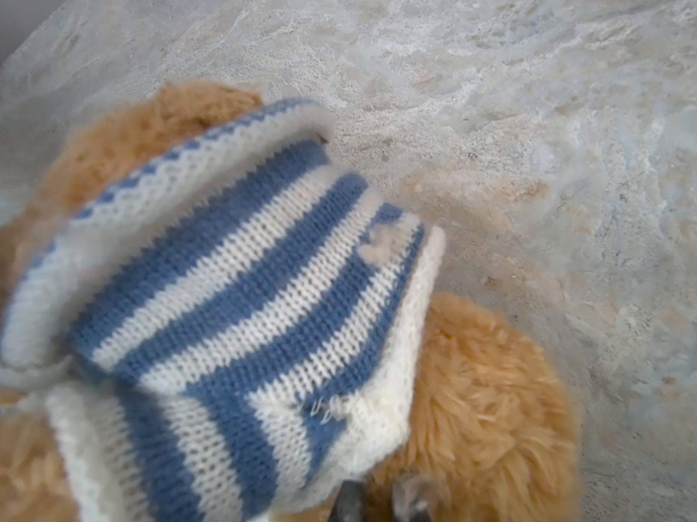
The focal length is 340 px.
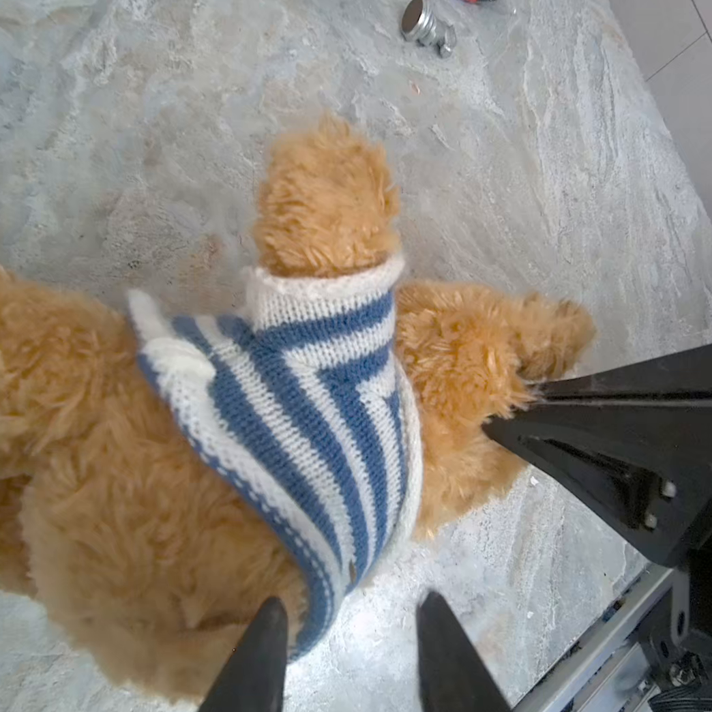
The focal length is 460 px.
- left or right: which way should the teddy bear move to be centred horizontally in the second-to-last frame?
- left
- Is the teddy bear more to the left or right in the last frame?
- left
